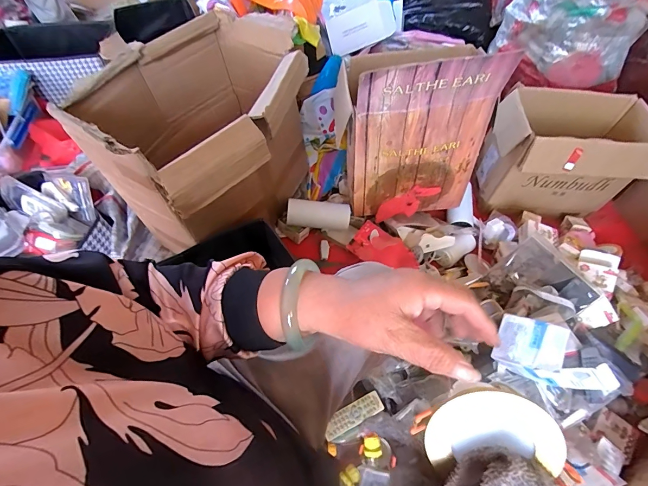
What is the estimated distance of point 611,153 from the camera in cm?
86.1

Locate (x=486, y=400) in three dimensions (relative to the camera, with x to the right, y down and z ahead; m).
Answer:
(0.116, 0.113, 0.247)

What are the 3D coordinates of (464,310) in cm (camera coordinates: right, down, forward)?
(10.2, 4.9, 24.9)

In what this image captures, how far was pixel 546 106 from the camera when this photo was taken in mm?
1056

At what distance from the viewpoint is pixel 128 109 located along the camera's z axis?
79.0 cm

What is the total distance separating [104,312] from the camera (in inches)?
8.97

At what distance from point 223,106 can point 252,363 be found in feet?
2.688

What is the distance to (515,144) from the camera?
0.899 m

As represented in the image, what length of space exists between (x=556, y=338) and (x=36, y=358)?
74.6 cm

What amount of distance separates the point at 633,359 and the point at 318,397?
74.0 centimetres

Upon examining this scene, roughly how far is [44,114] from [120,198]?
790 mm

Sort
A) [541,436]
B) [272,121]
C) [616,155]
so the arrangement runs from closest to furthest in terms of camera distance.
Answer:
[541,436]
[272,121]
[616,155]

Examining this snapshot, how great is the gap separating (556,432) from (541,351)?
46.5 cm

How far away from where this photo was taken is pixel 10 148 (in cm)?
121.8

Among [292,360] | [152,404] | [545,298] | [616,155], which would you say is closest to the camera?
[152,404]

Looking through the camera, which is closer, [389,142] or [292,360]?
[292,360]

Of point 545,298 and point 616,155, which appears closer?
point 545,298

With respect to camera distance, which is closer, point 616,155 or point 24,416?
point 24,416

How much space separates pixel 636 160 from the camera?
879 mm

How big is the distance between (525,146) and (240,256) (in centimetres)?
85.9

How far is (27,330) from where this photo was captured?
0.641ft

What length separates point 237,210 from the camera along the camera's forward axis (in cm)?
83.1

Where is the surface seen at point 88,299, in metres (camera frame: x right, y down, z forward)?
(-0.150, 0.036, 0.220)
